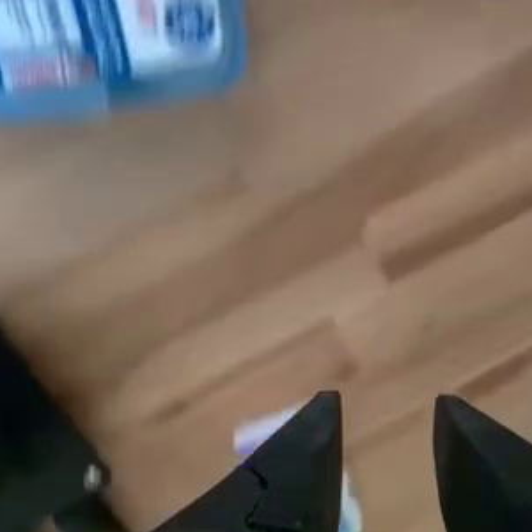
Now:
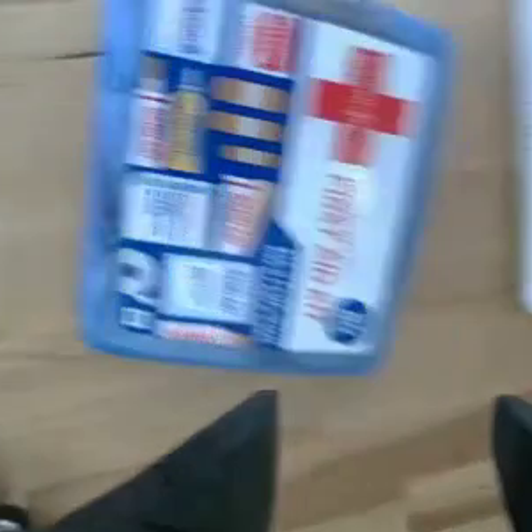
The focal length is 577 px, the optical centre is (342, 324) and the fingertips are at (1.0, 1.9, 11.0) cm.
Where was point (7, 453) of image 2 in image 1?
out of view
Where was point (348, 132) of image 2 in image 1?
out of view
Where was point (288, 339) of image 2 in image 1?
[135, 59]
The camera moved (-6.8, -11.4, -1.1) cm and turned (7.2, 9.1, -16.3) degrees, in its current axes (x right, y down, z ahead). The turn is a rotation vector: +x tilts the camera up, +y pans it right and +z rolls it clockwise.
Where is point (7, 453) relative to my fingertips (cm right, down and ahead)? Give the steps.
In image 1: out of view, so can't triangulate
Estimated depth ≈ 27.1 cm
Right of the camera ≈ -15.9 cm
Down from the camera ≈ 6.1 cm
From the fingertips = (right, down, depth) - fingertips = (-15.9, 6.1, 27.1) - (1.0, 1.9, 11.0) = (-16.9, 4.2, 16.1) cm
Between the fingers? no
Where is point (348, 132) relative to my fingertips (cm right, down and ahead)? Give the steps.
In image 1: out of view, so can't triangulate
Estimated depth ≈ 22.6 cm
Right of the camera = (x - centre x) * depth / focal length = (348 - 342) * 22.6 / 577 = 0.2 cm
Down from the camera = (y - centre y) * depth / focal length = (132 - 324) * 22.6 / 577 = -7.5 cm
From the fingertips = (right, down, depth) - fingertips = (0.2, -7.5, 22.6) - (1.0, 1.9, 11.0) = (-0.8, -9.4, 11.6) cm
Between the fingers? no
